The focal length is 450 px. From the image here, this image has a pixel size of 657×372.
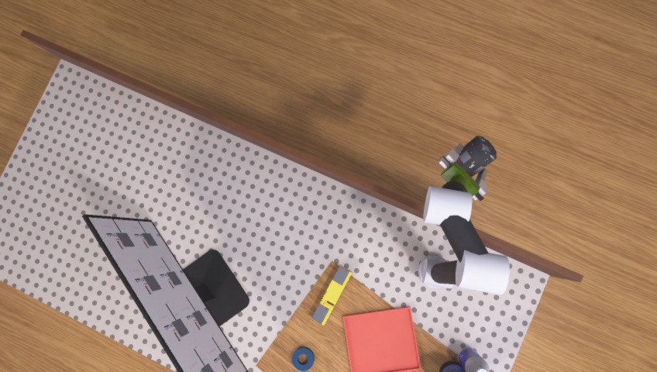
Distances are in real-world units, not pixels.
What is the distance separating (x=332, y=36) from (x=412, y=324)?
5.551 feet

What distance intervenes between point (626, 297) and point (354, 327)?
5.294ft

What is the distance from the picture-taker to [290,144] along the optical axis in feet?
8.085

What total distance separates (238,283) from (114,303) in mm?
423

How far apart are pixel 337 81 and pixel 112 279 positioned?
4.983ft

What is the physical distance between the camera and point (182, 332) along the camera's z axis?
3.628ft

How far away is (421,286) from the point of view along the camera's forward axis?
4.674 ft

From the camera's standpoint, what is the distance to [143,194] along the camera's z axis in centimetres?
153.1

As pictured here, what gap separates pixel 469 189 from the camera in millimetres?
1013

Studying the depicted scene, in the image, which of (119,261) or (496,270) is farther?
(119,261)

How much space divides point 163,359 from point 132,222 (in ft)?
1.657

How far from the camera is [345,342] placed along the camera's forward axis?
1422mm

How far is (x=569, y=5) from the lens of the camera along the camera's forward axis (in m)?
2.428

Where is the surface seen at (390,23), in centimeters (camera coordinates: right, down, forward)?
(33.8, -89.1, 249.6)

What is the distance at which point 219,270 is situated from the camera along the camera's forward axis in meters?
1.472

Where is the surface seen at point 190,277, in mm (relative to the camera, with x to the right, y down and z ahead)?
(-446, 296, 1476)

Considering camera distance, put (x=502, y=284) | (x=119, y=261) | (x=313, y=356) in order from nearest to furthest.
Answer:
1. (x=502, y=284)
2. (x=119, y=261)
3. (x=313, y=356)

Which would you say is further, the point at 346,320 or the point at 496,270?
the point at 346,320

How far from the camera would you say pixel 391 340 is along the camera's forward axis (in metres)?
1.409

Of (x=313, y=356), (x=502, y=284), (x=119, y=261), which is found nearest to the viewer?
(x=502, y=284)

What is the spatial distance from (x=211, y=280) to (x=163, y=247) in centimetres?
21.9

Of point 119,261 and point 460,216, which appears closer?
point 460,216

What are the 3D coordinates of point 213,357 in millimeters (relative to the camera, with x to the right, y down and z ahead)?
(-295, 441, 1168)
